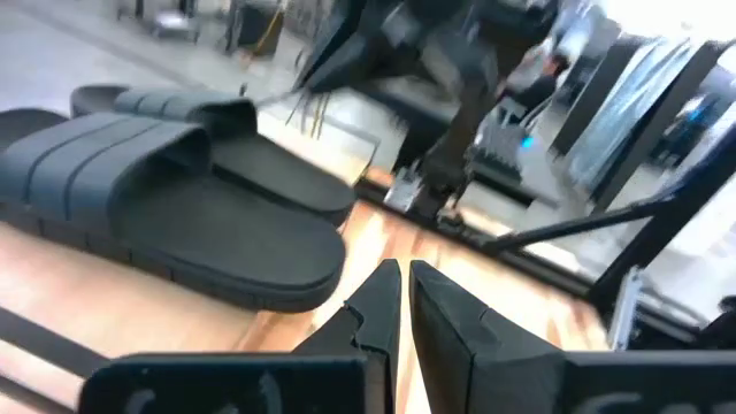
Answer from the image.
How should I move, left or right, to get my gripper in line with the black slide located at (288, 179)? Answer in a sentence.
In this image, the black slide located at (288, 179) sits on the gripper's left.
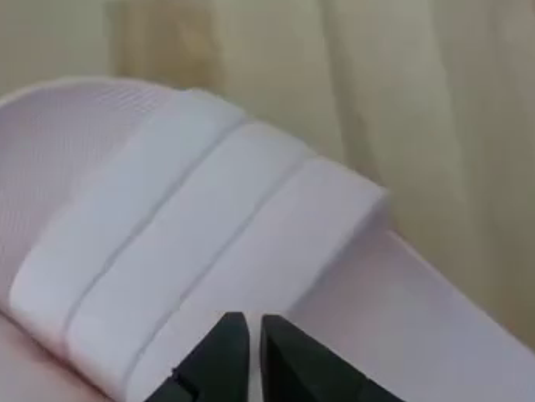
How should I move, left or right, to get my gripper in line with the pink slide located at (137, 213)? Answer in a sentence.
In this image, the pink slide located at (137, 213) sits on the gripper's left.
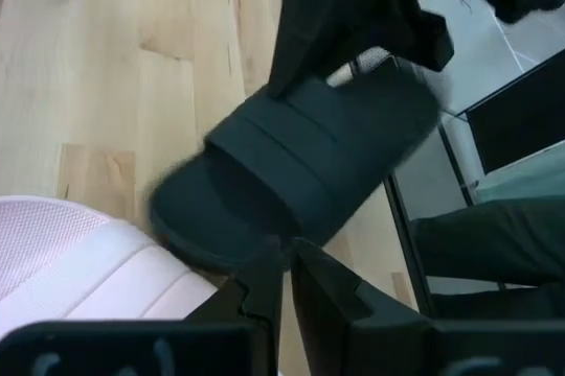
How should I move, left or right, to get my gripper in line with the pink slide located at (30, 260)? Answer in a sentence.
In this image, the pink slide located at (30, 260) sits on the gripper's left.
